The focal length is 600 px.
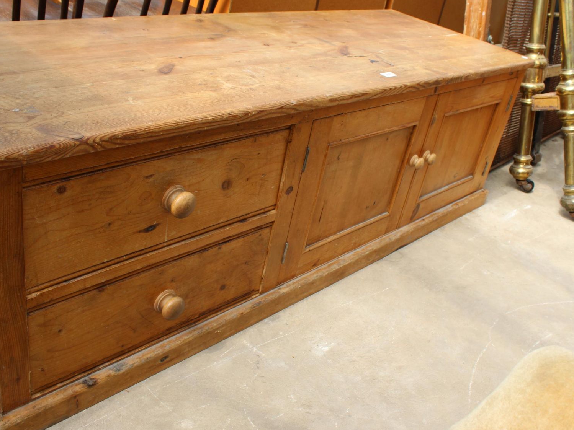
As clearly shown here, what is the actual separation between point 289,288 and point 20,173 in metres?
0.94

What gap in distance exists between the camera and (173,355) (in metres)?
1.48

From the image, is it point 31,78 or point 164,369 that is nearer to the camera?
point 31,78

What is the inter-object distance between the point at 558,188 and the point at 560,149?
1.68 ft

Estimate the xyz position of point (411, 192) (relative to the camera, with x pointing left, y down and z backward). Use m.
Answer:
(-0.42, -0.08, -2.04)

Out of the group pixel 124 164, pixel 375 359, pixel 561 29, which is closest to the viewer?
pixel 124 164

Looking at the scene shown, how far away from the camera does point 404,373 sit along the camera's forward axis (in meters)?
1.63

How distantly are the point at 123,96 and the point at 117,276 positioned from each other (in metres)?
0.37

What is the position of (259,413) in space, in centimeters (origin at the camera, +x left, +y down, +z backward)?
(7, 47, -142)

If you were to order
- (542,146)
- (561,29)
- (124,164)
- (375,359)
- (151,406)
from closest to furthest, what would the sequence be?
(124,164) → (151,406) → (375,359) → (561,29) → (542,146)

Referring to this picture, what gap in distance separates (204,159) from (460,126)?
1126 millimetres

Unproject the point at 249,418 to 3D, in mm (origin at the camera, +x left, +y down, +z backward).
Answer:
(88, 476, -1400)

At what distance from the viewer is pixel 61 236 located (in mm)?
1082

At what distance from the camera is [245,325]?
65.0 inches

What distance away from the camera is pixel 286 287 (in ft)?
5.71

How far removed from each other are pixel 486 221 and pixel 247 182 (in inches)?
55.5

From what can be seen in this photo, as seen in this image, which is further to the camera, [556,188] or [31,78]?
[556,188]

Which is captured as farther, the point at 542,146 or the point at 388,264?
the point at 542,146

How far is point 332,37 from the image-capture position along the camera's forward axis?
1.84 m

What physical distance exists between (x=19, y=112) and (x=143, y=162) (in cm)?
23

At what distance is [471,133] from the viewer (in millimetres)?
2160

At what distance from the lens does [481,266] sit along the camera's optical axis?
217 cm

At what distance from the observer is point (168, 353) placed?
1453mm
